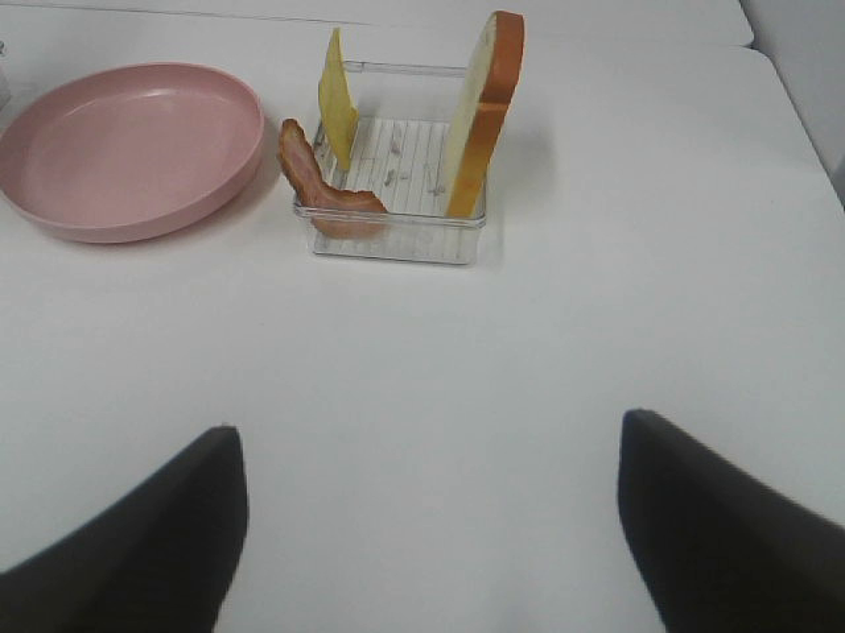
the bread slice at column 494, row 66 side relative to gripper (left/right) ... right
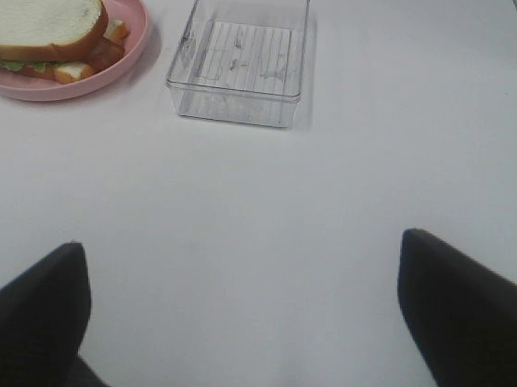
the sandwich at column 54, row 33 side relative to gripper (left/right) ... left
